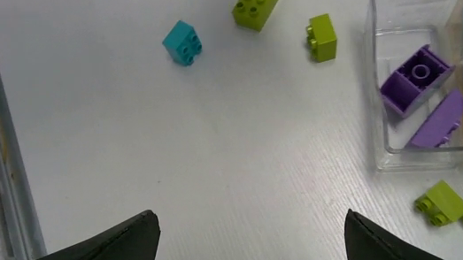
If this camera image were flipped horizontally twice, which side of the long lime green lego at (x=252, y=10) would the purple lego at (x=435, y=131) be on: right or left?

right

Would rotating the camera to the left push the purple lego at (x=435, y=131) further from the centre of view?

yes

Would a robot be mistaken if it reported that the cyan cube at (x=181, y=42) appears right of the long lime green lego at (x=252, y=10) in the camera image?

yes

